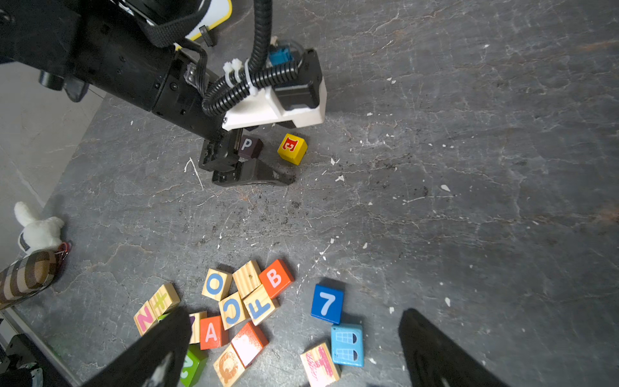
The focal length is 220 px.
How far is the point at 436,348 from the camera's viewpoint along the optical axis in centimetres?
7.1

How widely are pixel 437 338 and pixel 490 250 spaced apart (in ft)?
0.616

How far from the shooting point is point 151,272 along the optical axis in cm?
32.1

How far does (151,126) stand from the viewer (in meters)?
0.425

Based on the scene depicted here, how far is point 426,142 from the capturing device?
0.821 ft

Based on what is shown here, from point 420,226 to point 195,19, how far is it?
0.865 ft

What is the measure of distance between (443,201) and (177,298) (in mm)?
344

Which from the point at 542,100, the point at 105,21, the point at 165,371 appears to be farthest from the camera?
the point at 542,100

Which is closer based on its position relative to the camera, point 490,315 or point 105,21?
point 105,21

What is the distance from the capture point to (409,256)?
8.77 inches

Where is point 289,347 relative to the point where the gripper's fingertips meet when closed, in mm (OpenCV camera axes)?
(-10, 104, 138)

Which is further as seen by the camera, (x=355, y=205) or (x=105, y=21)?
(x=355, y=205)

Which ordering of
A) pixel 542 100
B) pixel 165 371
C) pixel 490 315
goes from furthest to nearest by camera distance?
pixel 542 100
pixel 490 315
pixel 165 371

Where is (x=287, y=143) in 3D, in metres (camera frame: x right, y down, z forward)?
(-0.014, -0.061, 0.286)

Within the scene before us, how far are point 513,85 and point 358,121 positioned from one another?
16.7 centimetres

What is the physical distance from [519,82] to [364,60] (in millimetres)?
177

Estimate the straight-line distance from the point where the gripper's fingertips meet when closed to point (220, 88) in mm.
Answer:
155

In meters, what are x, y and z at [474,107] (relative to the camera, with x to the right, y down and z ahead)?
(0.200, -0.090, 0.244)

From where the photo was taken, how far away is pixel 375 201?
24.9 cm

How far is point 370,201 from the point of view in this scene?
0.823ft

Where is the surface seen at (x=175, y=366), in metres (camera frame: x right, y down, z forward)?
(-0.047, 0.063, 0.084)

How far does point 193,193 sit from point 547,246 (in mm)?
415

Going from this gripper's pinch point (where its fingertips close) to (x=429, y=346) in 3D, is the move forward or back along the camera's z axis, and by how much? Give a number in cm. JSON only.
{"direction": "back", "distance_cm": 2.1}

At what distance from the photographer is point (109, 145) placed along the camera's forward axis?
1.487 feet

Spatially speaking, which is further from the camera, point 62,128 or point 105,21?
point 62,128

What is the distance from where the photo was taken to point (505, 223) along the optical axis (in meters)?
0.206

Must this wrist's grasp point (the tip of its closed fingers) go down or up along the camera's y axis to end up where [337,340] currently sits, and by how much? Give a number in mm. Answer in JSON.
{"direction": "down", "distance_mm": 79}
